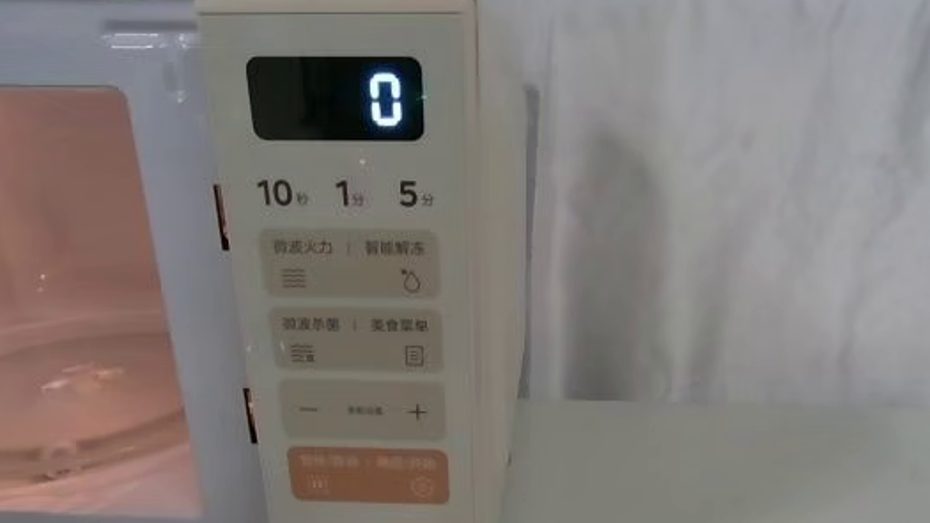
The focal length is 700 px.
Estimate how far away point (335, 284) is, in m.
0.231
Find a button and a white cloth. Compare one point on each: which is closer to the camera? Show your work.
Button: at (349, 265), depth ≈ 22.8 cm
White cloth: at (819, 178), depth ≈ 54.0 cm
Compare the depths: 22.8 < 54.0
Closer to the camera: button
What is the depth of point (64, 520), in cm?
30.3
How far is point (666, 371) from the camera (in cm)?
60.4
